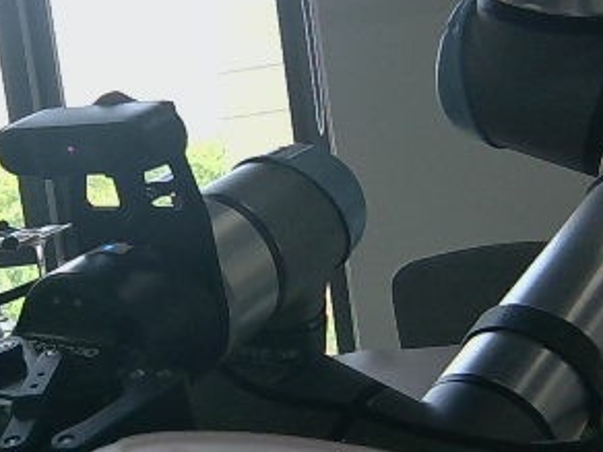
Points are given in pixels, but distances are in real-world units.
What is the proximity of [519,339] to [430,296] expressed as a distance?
155.2cm

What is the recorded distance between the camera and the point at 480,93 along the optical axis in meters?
0.697

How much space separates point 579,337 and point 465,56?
283mm

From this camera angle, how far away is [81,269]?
343 millimetres

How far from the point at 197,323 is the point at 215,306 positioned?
12 mm

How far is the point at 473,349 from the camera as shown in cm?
47.3

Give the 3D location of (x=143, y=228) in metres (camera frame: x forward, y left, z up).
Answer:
(0.365, 0.060, -0.001)

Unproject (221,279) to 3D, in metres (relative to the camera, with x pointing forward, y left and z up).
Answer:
(0.366, 0.030, -0.021)

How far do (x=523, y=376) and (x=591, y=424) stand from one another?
45mm

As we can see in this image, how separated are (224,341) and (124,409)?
3.00 inches

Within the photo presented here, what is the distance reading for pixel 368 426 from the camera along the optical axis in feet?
1.327

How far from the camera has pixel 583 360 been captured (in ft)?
1.526

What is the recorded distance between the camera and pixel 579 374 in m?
0.463

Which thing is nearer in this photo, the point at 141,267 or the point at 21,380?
the point at 21,380

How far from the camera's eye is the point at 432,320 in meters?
2.008

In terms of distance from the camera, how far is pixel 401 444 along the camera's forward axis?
0.408 meters

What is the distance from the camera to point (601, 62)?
0.638 meters

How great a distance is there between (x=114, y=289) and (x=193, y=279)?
0.118 ft

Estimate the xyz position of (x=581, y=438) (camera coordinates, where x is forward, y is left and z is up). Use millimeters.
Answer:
(452, -124, -95)
